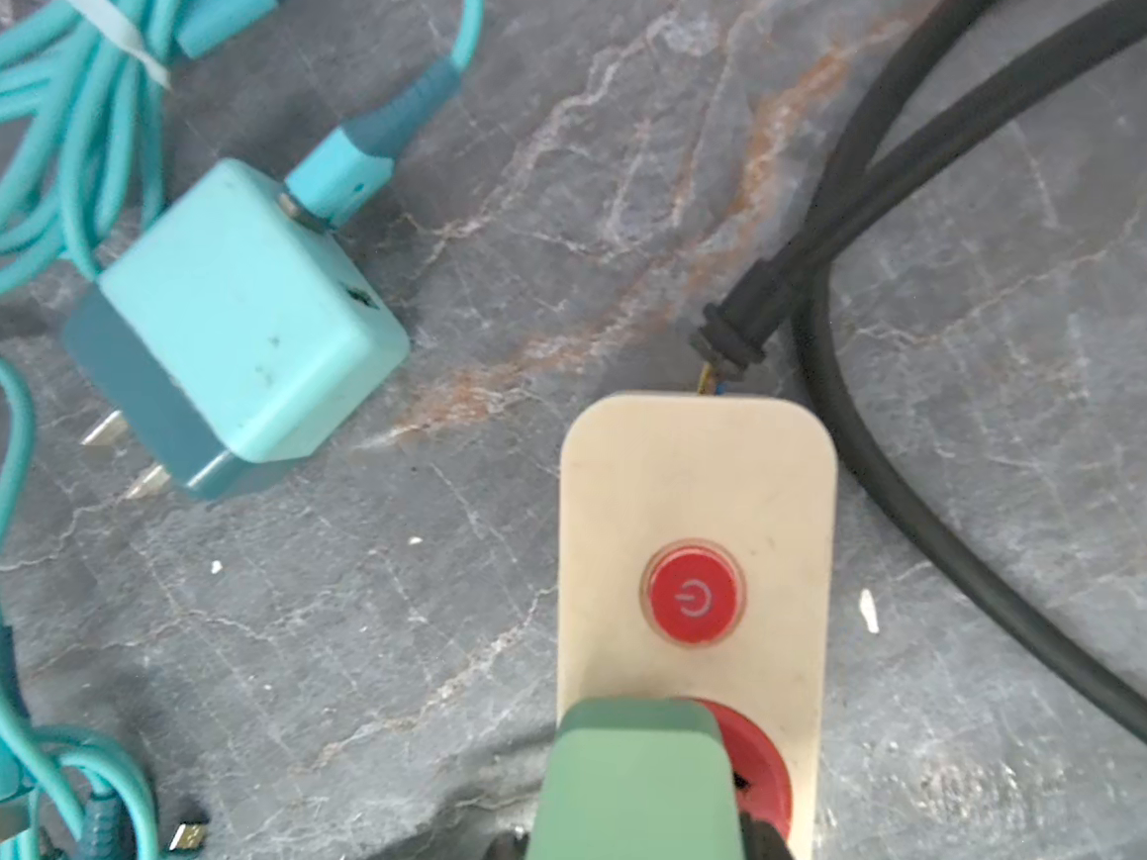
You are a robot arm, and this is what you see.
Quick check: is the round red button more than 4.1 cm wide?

no

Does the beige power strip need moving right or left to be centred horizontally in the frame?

left

